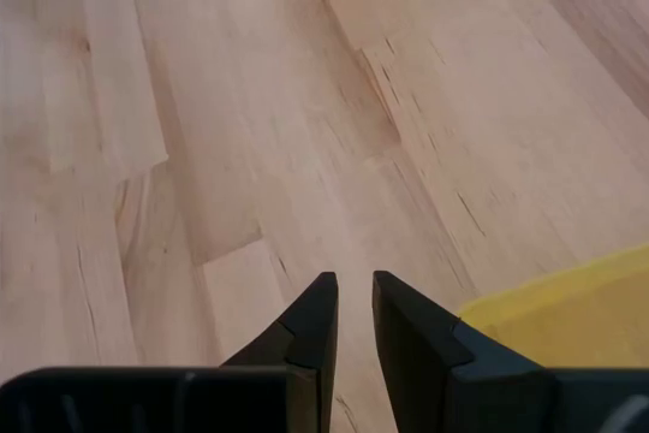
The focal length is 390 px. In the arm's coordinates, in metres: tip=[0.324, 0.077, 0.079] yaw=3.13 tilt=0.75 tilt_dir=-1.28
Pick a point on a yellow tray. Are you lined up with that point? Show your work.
Yellow tray: at (614, 313)
Where the gripper would land if it went straight down: (391, 317)
Error right in the image ≈ 0.096 m
Error up in the image ≈ -0.001 m
Image right, in the arm's axes = (cos(yaw), sin(yaw)) = (cos(3.13), sin(3.13)) = (-1.000, 0.012)
Image up, in the arm's axes = (-sin(yaw), cos(yaw)) = (-0.012, -1.000)
Move = error right · image right + error up · image up = 0.096 · (-1.000, 0.012) + (-0.001) · (-0.012, -1.000) = (-0.096, 0.002) m
New position = tip + move = (0.324, 0.077) + (-0.096, 0.002) = (0.228, 0.079) m
Length of the move = √((-0.096)² + 0.002²) = 0.096 m
Lined up (within 0.02 m)? 0.096 ≥ 0.02, so no
